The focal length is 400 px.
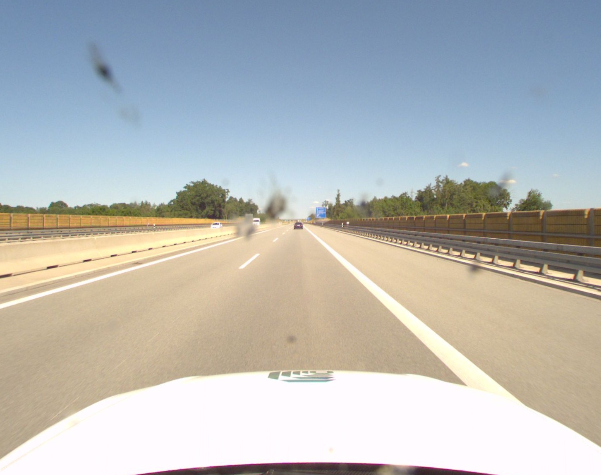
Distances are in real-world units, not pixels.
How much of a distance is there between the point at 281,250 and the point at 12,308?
46.8ft

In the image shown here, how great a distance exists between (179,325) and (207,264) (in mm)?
8722

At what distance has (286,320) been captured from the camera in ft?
20.3

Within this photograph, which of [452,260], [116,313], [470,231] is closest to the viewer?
[116,313]

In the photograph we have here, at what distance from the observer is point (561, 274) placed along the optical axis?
10518 millimetres

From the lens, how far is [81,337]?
5.43 m

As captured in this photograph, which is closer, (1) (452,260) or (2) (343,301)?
(2) (343,301)

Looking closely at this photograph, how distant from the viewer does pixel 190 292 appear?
8745 millimetres

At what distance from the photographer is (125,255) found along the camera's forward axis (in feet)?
54.0

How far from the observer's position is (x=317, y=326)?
588cm

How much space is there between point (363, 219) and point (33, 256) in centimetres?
3956

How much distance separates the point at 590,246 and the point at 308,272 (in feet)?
22.7

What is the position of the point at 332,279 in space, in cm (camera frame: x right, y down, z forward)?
(84, 106, 1061)

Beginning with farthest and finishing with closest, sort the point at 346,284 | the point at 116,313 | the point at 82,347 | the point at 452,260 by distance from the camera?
the point at 452,260, the point at 346,284, the point at 116,313, the point at 82,347

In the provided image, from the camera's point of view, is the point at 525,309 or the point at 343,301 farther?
the point at 343,301

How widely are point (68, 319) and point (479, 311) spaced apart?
660 centimetres

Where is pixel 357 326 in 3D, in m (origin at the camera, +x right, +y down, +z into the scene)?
(0.83, 1.26, 5.87)

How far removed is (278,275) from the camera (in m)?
11.4

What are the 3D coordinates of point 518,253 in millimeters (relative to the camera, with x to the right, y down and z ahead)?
(6317, 438, 11736)

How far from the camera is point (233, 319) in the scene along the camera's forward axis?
6307 millimetres

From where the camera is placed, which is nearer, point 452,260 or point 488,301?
point 488,301

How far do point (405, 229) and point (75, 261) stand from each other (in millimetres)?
21938

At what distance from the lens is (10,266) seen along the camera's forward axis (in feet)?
34.2
